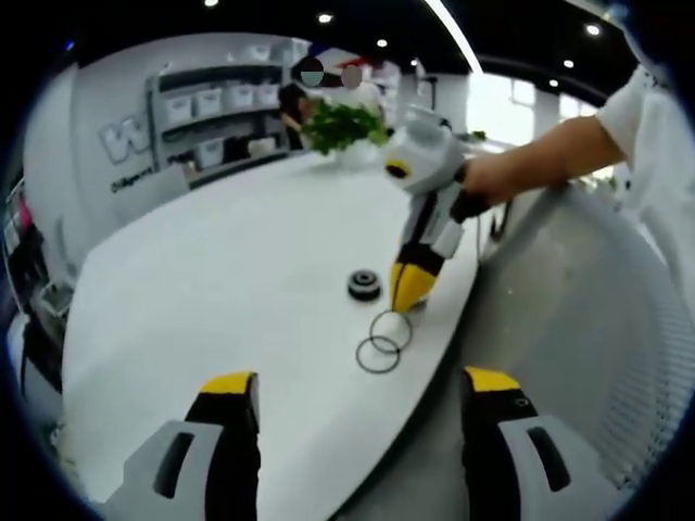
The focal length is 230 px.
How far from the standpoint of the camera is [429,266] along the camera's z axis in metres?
0.198

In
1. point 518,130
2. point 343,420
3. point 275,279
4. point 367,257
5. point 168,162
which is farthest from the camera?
point 518,130

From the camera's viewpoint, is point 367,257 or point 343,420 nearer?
point 343,420

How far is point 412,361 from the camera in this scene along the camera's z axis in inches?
8.28

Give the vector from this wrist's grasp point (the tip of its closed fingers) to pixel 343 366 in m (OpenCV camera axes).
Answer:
(-0.013, 0.039, 0.095)

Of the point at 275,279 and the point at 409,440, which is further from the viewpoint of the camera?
the point at 275,279

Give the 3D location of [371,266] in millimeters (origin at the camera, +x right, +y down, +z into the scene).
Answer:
(27, 0, 344)

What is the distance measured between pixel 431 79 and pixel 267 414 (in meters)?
2.419

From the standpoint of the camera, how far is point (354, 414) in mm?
169

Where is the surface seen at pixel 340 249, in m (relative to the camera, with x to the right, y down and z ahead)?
(-0.022, -0.029, 0.385)

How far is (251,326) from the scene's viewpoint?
0.828 ft

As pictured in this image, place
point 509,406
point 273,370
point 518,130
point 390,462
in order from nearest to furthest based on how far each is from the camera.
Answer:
point 509,406 → point 390,462 → point 273,370 → point 518,130

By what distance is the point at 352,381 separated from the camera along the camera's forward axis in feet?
0.645

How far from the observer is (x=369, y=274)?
11.62 inches

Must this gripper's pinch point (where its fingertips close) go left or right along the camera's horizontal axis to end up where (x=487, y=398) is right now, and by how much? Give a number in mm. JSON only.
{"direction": "right", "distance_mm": 52}

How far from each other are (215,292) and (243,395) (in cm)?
27.4

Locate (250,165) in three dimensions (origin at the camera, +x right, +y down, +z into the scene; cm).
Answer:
(-121.8, -119.1, 233.8)

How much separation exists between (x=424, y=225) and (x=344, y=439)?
219mm

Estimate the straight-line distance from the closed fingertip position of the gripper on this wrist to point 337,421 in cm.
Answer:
8.9

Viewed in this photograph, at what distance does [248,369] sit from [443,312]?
0.759 ft

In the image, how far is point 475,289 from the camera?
318mm

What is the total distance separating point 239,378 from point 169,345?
226mm

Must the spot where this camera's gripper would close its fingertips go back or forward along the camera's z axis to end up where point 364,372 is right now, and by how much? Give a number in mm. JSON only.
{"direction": "forward", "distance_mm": 88}

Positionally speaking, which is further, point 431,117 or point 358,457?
point 431,117

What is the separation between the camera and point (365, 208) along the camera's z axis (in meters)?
0.532

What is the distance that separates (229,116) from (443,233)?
274.5 cm

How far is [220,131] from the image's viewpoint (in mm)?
1944
